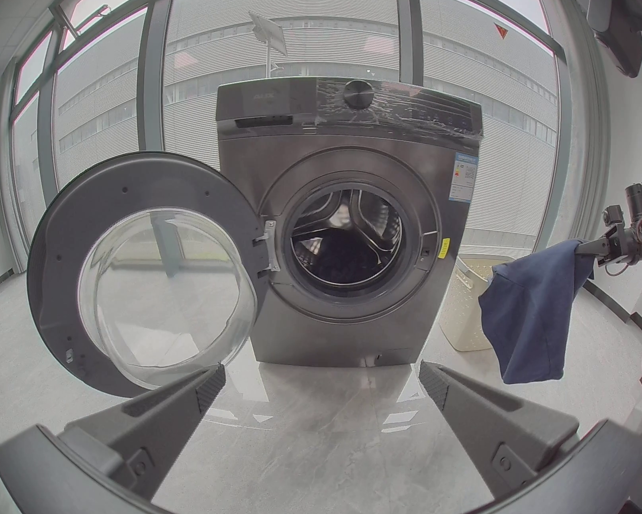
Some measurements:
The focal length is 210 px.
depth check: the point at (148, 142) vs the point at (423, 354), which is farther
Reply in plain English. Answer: That's the point at (148, 142).
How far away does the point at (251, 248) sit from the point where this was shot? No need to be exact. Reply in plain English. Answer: Close to 0.41 m.
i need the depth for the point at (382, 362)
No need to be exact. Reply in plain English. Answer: The point at (382, 362) sits about 0.67 m away.
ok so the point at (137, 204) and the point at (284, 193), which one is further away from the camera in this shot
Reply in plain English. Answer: The point at (284, 193) is further away.
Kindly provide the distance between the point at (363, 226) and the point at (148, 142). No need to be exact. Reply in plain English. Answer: Roughly 1.28 m.
